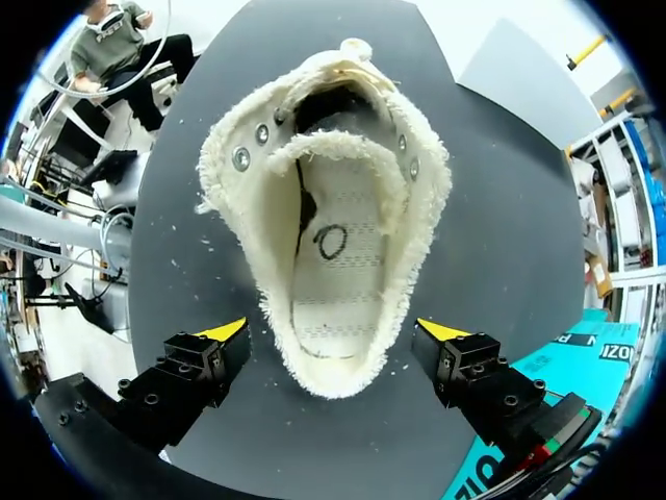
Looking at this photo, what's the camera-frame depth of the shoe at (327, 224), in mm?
153 mm
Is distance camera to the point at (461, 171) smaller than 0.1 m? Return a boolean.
false
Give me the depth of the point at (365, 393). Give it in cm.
15 cm
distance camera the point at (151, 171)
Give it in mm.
159 mm
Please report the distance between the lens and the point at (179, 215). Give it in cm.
16 cm
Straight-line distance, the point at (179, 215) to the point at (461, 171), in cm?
27 cm
